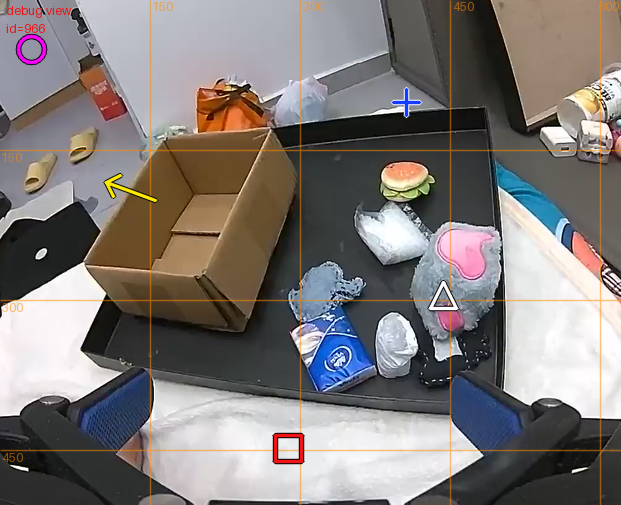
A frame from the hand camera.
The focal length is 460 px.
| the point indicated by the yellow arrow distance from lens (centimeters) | 156 |
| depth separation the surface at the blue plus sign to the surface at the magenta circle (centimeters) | 51 |
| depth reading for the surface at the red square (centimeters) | 37 |
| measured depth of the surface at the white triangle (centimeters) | 35 |
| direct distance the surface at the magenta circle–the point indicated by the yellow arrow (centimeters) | 121 |
